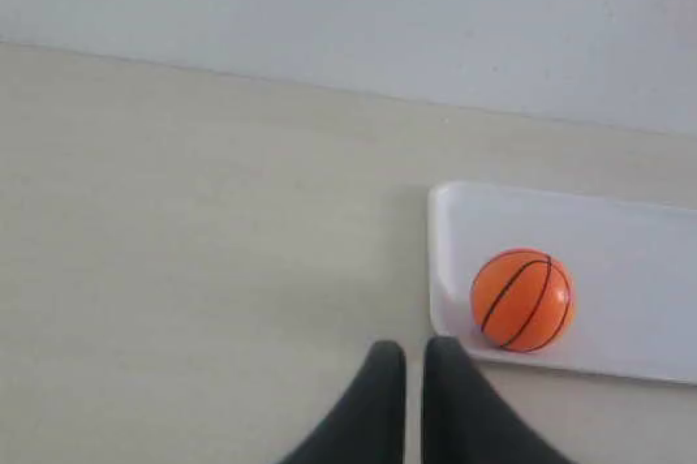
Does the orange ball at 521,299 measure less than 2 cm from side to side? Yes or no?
No
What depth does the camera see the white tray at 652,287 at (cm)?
Depth: 45.0 cm.
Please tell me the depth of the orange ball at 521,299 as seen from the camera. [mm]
That's 343 mm.
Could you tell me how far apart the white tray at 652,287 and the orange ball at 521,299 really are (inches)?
6.0 in or so.
